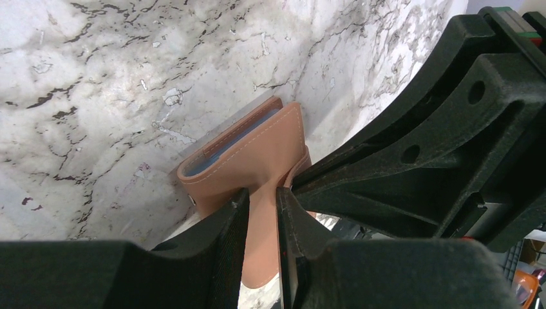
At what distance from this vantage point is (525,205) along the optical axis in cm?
10.1

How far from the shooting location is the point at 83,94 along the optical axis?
0.092 meters

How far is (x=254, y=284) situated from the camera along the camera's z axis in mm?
182

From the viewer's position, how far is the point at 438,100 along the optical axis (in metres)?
0.122

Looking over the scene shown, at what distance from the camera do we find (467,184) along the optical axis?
0.109m

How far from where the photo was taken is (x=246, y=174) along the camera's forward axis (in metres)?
0.144

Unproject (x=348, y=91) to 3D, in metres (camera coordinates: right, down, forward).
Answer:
(0.060, -0.056, 0.232)

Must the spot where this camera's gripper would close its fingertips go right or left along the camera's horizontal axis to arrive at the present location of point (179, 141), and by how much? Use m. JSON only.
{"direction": "left", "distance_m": 0.036}

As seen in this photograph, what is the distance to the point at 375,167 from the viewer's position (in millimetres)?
128

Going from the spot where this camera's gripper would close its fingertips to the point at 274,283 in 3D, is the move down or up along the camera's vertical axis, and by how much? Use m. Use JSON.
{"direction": "down", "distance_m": 0.090}

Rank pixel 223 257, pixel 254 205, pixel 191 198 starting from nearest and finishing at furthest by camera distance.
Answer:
1. pixel 223 257
2. pixel 191 198
3. pixel 254 205

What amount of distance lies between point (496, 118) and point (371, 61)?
0.173m

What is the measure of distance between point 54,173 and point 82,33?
0.047 meters

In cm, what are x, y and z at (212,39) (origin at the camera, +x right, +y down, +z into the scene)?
(-2.8, -5.2, 12.2)

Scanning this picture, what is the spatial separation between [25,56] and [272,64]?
106mm

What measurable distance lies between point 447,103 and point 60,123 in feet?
0.441

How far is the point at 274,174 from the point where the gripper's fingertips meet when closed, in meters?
0.017

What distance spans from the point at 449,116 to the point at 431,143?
0.038 feet

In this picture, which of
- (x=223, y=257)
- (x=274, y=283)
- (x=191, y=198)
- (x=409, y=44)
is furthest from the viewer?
(x=409, y=44)

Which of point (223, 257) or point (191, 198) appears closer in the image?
point (223, 257)

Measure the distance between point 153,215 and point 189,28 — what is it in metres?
0.084

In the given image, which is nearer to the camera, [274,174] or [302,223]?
[302,223]

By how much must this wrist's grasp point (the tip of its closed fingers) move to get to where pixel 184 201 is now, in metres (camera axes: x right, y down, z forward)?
(-0.038, 0.003, -0.010)

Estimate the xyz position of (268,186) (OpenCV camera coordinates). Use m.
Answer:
(-0.004, 0.016, 0.161)

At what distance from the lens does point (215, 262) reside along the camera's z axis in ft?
0.217

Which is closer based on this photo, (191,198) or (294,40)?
(191,198)

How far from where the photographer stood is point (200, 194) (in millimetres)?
128
